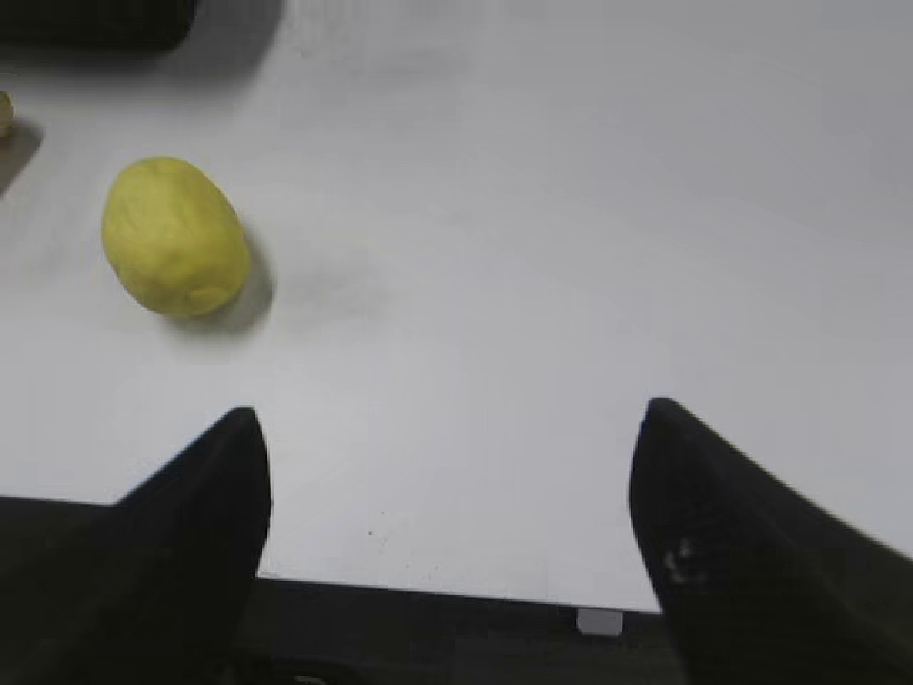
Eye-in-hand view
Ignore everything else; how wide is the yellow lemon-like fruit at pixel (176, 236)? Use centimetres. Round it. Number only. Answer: 6
